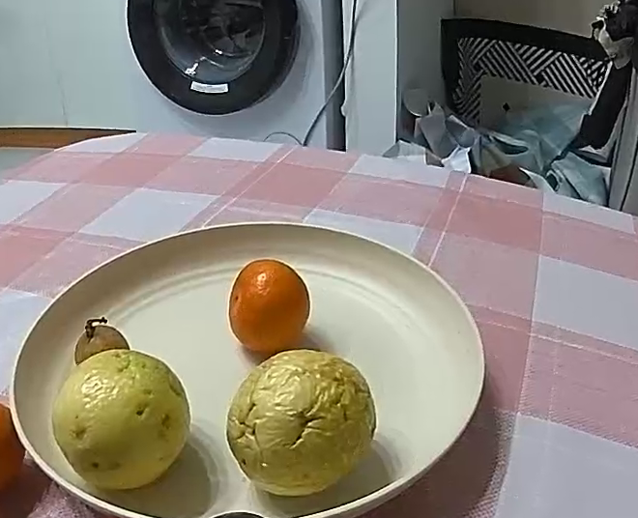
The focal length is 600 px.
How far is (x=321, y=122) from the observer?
4.675 feet

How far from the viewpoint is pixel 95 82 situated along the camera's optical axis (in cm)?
183.9

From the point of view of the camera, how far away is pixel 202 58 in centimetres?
153.4

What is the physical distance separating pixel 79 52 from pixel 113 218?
5.483ft

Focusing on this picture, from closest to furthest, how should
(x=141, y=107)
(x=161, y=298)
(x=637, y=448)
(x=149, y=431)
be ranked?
1. (x=149, y=431)
2. (x=637, y=448)
3. (x=161, y=298)
4. (x=141, y=107)

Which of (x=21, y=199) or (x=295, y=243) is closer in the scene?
(x=295, y=243)

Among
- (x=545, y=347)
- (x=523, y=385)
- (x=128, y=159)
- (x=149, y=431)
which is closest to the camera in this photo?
(x=149, y=431)

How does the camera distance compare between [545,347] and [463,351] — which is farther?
[545,347]

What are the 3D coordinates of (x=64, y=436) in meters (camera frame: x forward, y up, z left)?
(0.175, -0.056, 0.083)

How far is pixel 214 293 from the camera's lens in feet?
1.010

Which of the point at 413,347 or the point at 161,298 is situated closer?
the point at 413,347

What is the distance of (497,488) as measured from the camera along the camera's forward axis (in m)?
0.204

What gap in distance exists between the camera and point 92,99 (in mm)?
1876

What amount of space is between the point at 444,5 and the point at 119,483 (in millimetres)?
1691

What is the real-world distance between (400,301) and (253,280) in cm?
7.5

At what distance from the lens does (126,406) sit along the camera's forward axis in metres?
0.176

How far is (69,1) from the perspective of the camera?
1.708 metres

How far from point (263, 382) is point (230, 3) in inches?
62.01

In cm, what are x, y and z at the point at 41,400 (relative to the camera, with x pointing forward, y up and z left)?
(22.2, -5.5, 11.5)

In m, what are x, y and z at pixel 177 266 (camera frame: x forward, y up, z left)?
(0.318, -0.003, 0.076)

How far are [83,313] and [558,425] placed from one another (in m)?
0.229

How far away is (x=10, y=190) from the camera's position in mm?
482

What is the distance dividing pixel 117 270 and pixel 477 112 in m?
1.679
